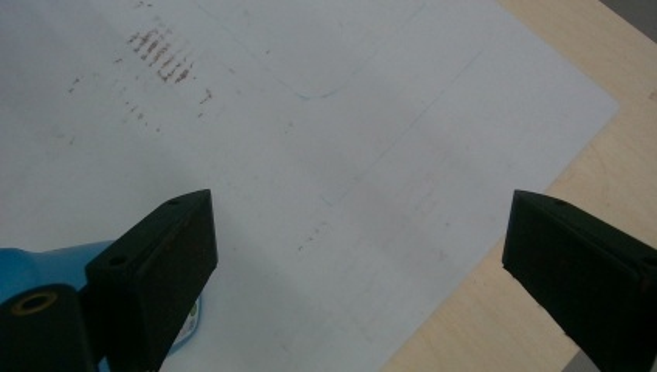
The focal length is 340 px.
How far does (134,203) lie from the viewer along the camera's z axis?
12.05 inches

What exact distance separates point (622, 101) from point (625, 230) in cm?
11.9

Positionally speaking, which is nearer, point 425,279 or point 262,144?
point 425,279

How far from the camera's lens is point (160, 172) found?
0.309 meters

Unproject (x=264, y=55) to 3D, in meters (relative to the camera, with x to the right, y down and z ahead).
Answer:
(-0.061, -0.125, 0.322)

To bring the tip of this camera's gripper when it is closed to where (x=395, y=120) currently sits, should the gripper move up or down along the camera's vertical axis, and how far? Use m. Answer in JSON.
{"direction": "up", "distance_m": 0.066}

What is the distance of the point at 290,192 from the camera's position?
30.1cm

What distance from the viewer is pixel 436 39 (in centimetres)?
31.8

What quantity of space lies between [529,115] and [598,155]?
74 millimetres

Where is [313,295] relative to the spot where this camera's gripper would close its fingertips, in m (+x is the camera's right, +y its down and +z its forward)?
(-0.021, 0.087, 0.174)

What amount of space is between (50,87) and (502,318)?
18.40 inches

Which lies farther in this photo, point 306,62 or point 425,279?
point 306,62

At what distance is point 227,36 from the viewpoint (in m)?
0.327

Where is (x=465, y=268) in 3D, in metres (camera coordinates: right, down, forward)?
(0.117, 0.071, 0.286)

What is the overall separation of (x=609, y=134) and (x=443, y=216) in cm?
17.5

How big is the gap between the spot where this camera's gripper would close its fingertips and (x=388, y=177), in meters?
0.193

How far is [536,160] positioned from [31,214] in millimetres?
460

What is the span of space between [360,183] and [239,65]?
0.161 metres

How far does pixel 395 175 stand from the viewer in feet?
0.982

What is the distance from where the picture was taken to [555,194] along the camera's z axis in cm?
30.1

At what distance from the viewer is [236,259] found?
29.4cm

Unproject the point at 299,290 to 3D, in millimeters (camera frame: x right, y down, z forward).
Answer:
(-24, 90, 288)

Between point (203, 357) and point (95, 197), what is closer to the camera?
point (203, 357)

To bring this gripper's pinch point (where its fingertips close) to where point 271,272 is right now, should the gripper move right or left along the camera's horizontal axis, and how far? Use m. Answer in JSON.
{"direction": "left", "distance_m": 0.057}

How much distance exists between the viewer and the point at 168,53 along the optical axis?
1.071 ft
